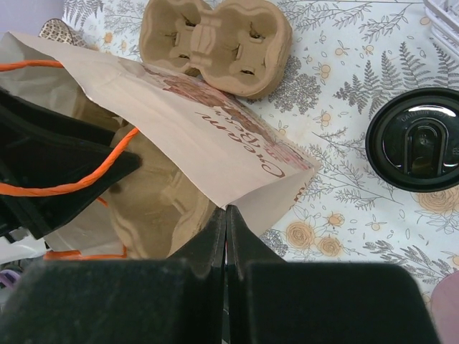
If arms enter from the left and right edges of the photo and the nearer arm always does the grasp, should the left arm take the black lid? Answer: no
Which side of the frame should the arm head for if it wants to avoid the black lid: left or right? Answer: left
